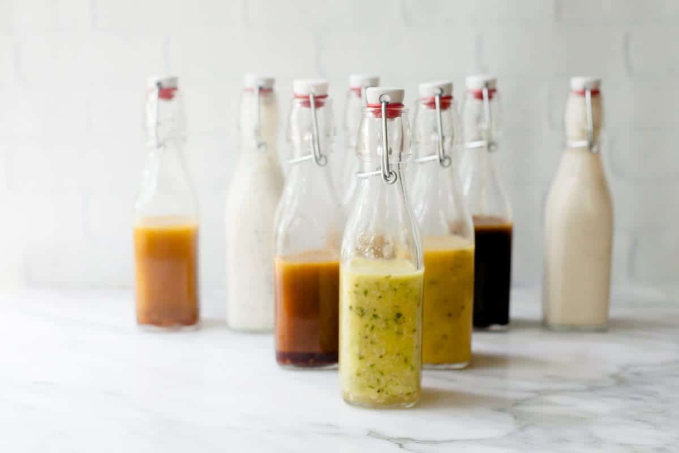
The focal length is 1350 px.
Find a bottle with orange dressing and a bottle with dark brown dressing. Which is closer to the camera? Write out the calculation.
Bottle with orange dressing: at (308, 238), depth ≈ 93.1 cm
Bottle with dark brown dressing: at (486, 204), depth ≈ 102.8 cm
Depths: 93.1 < 102.8
Answer: bottle with orange dressing
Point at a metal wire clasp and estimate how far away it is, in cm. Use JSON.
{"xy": [386, 149], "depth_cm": 83.2}
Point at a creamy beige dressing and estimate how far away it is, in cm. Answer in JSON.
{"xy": [579, 231], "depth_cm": 101.6}
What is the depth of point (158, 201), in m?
1.029
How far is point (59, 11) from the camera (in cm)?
114.4
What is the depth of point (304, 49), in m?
1.147
